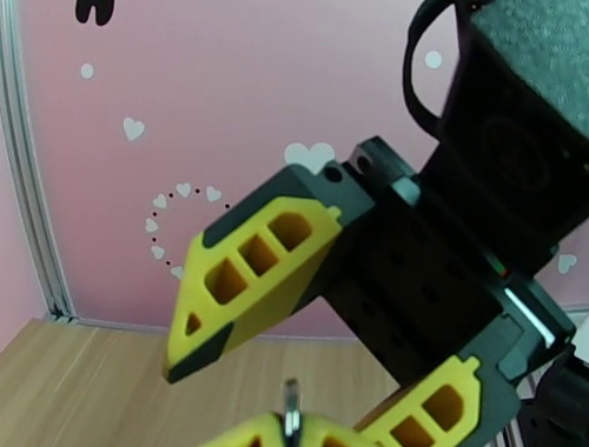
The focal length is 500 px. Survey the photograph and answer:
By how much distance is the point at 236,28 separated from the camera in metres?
0.63

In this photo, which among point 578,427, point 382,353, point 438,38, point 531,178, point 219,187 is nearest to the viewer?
point 531,178

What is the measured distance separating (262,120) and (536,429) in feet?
1.74

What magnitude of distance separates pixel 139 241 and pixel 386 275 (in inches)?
26.74

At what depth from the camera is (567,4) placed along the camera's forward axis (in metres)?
0.08

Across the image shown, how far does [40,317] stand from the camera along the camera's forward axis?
0.80m

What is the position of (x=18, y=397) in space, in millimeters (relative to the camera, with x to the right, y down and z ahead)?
(-388, 252, 583)

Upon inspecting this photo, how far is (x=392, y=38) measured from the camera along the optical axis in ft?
1.99

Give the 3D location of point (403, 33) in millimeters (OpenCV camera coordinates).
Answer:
(143, -246, 601)

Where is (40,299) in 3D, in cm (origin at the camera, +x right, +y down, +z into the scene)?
(-46.2, 14.5, 80.9)

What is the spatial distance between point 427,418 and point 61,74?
2.455ft

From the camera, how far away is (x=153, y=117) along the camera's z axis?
0.70 m

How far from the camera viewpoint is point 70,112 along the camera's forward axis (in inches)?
27.93

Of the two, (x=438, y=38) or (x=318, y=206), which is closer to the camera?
(x=318, y=206)

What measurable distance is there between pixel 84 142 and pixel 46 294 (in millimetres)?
306

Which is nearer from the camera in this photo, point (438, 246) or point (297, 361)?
point (438, 246)

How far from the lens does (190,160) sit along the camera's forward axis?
0.71 m

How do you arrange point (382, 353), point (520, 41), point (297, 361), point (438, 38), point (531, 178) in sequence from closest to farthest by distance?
point (520, 41) → point (531, 178) → point (382, 353) → point (438, 38) → point (297, 361)

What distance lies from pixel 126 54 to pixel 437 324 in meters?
0.65

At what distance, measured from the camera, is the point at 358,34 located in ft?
2.01

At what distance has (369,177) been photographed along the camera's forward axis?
162mm

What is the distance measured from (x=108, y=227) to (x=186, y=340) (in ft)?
2.33

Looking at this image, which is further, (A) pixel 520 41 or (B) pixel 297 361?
(B) pixel 297 361
